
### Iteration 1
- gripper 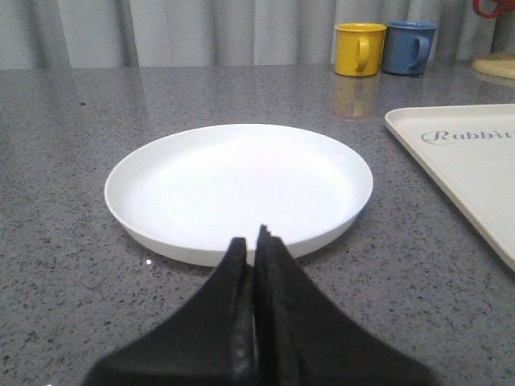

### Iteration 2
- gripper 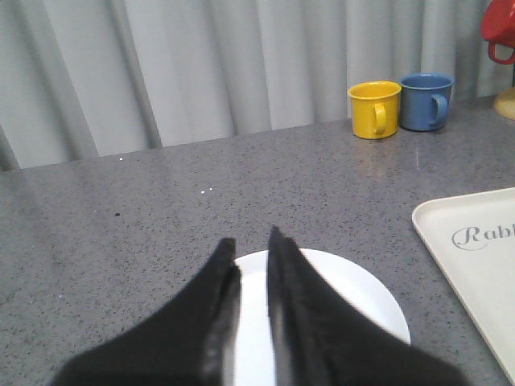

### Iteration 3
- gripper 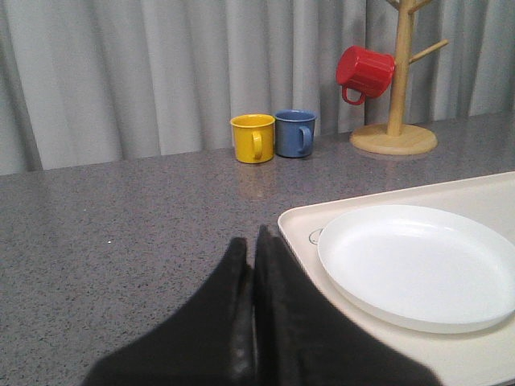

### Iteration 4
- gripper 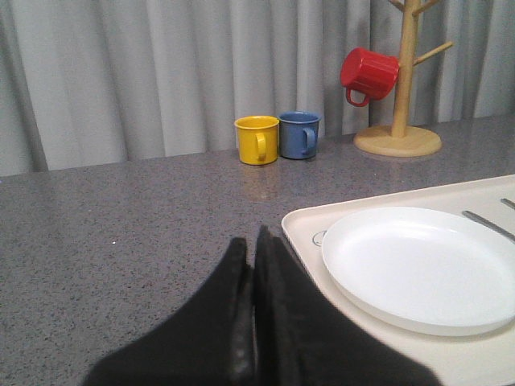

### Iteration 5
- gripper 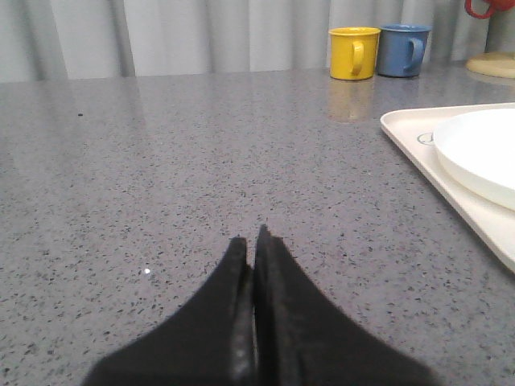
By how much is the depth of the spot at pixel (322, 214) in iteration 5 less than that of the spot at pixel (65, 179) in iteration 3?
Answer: 37.7 centimetres.
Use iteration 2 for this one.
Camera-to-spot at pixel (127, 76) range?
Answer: 65.9 centimetres.
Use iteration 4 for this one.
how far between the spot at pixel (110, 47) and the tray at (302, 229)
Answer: 44.8 centimetres.
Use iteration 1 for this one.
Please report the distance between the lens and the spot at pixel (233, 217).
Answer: 26.3 centimetres.
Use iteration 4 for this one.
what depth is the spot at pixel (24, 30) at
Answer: 60.6 centimetres.
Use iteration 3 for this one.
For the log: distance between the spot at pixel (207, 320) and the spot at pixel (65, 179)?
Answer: 65.3 centimetres.
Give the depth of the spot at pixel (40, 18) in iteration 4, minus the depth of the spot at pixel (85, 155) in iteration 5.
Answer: 21.9 centimetres.
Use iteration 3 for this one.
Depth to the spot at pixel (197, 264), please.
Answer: 41.5 centimetres.
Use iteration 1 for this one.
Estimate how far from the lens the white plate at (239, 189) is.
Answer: 29.9 centimetres.
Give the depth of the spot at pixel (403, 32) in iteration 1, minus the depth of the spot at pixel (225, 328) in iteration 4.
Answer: 50.8 centimetres.
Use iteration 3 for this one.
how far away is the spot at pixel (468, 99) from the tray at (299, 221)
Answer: 58.4 centimetres.
